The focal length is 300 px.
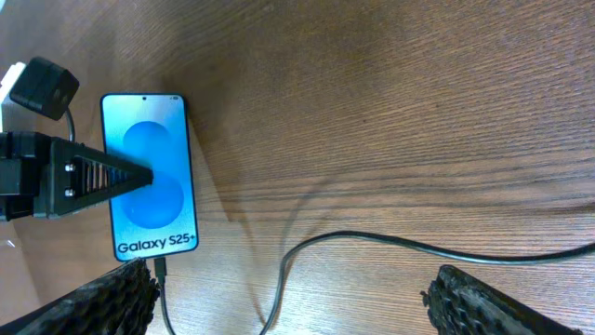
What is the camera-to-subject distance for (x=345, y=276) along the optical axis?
25.0 centimetres

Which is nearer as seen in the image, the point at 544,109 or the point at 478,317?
the point at 478,317

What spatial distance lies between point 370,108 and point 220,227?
8.04 inches

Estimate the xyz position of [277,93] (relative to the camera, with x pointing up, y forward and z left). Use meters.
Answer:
(0.061, 0.253, 0.014)

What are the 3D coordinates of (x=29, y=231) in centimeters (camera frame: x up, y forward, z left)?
(-15.4, 71.2, 63.3)

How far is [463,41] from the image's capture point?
0.174 m

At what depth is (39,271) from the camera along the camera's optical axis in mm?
727

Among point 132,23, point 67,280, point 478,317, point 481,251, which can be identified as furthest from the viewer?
point 67,280

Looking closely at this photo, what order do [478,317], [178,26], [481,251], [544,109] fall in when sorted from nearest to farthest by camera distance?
[478,317] < [544,109] < [481,251] < [178,26]

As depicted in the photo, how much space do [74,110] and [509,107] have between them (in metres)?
0.551

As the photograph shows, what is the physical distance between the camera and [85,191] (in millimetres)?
262

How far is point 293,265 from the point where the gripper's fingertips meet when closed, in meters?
0.193

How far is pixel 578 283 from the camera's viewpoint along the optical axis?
6.57 inches

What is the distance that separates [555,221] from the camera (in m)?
0.167

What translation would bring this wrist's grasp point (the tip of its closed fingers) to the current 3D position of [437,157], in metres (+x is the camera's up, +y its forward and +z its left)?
(0.040, 0.099, -0.092)

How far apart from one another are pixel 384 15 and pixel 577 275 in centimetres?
18.9

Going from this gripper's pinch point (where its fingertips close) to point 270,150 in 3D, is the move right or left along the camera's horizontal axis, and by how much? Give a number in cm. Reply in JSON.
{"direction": "left", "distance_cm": 2.2}

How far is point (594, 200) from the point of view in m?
0.157

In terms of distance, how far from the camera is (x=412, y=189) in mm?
206

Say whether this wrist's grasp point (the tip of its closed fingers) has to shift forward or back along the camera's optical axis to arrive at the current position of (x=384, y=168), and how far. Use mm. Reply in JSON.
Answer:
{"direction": "forward", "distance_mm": 120}

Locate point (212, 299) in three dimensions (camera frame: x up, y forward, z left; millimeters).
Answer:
(-158, 359, 98)

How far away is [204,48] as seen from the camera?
28.8 cm

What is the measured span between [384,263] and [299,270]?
8.2 cm

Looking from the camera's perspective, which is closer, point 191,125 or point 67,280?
point 191,125

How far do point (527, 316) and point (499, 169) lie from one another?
14.0 cm

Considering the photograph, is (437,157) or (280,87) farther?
(280,87)

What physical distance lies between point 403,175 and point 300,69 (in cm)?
11.2
